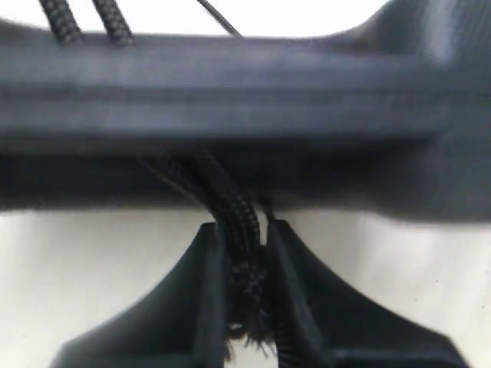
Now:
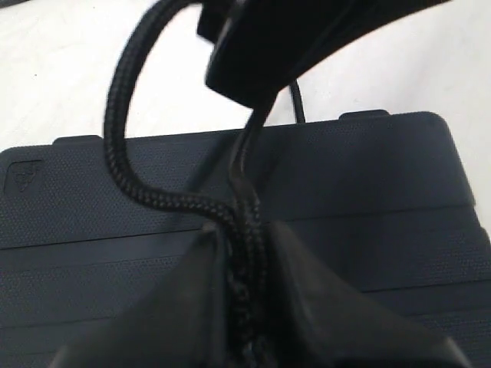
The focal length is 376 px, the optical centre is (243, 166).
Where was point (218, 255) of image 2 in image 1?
on the gripper
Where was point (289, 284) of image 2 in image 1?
on the gripper
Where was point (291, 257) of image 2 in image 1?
on the gripper
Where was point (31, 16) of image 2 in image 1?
out of view
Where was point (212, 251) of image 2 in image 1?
on the gripper
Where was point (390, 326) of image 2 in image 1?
on the gripper
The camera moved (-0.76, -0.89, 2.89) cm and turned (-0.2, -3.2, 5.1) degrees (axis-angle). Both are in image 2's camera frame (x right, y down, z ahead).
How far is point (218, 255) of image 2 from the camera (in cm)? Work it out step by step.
Match in image 1: it moves with the camera, so can't triangulate
Estimated depth ≈ 9.4 cm
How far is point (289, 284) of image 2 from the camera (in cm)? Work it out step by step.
Match in image 1: it moves with the camera, so can't triangulate
Estimated depth ≈ 7.9 cm
